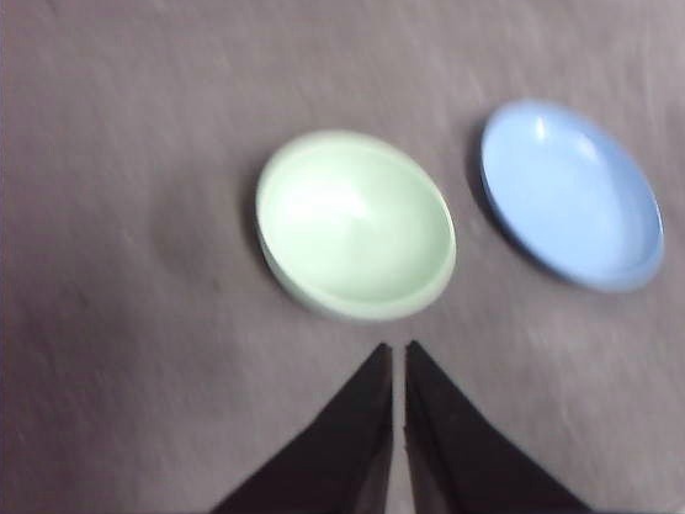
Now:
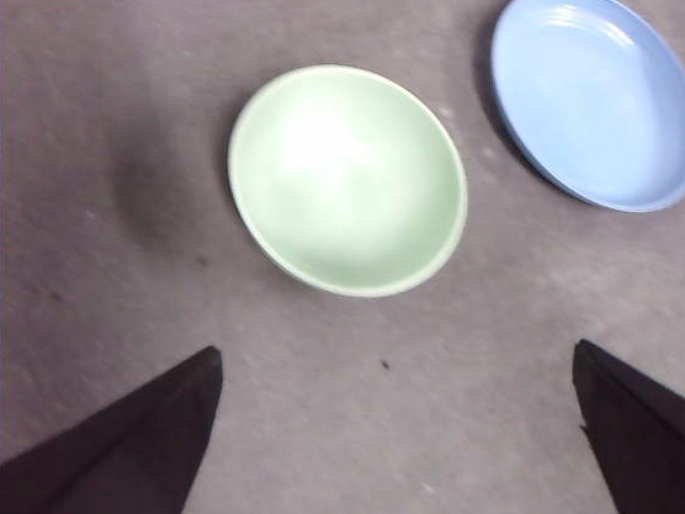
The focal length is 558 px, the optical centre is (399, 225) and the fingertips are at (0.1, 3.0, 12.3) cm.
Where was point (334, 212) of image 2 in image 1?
[340, 255]
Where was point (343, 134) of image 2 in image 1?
[353, 196]
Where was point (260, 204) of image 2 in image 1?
[278, 237]
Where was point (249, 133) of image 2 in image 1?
[275, 184]
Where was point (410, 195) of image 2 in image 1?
[407, 247]
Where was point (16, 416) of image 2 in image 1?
[29, 396]
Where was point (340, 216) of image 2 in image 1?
[345, 255]
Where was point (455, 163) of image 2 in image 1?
[447, 221]
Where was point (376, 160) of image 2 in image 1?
[379, 219]
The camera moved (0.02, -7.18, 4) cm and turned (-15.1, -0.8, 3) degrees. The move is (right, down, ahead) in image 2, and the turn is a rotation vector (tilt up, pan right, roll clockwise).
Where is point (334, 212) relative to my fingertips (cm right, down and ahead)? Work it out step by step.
In image 1: (340, 255)
Lens distortion: small
Without the rotation = (340, 255) rotated by (15.1, 0.8, -3) degrees = (345, 109)
Disparity in y = 109 − 212 = -103 px
Pixels from centre = 109 − 225 = -116 px
Depth = (focal length × move down − pixels from centre × move ahead) ÷ disparity = (558 × (-7.18) − (-116) × 4) ÷ (-103) = (-4006.44 − (-464)) ÷ (-103) = -3542.44 ÷ (-103) = 34.4 cm
Right of the camera = (x − centre x) × depth ÷ focal length = (334 − 399) × 34.4 ÷ 558 = -4.0 cm
Down from the camera = (y − centre y) × depth ÷ focal length = (212 − 225) × 34.4 ÷ 558 = -0.8 cm
From the fingertips = (right, down, depth) − fingertips = (-4.0, -0.8, 34.4) − (0.1, 3.0, 12.3) = (-4.1, -3.8, 22.1) cm
Between the fingers? no
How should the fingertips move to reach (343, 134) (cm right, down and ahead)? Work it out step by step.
In image 1: (353, 196)
Lens distortion: small
Without the rotation = (353, 196) rotated by (15.1, 0.8, -3) degrees = (353, 46)
Disparity in y = 46 − 134 = -88 px
Pixels from centre = 46 − 225 = -179 px
Depth = (focal length × move down − pixels from centre × move ahead) ÷ disparity = (558 × (-7.18) − (-179) × 4) ÷ (-88) = (-4006.44 − (-716)) ÷ (-88) = -3290.44 ÷ (-88) = 37.4 cm
Right of the camera = (x − centre x) × depth ÷ focal length = (343 − 399) × 37.4 ÷ 558 = -3.8 cm
Down from the camera = (y − centre y) × depth ÷ focal length = (134 − 225) × 37.4 ÷ 558 = -6.1 cm
From the fingertips = (right, down, depth) − fingertips = (-3.8, -6.1, 37.4) − (0.1, 3.0, 12.3) = (-3.9, -9.1, 25.1) cm
Between the fingers? no
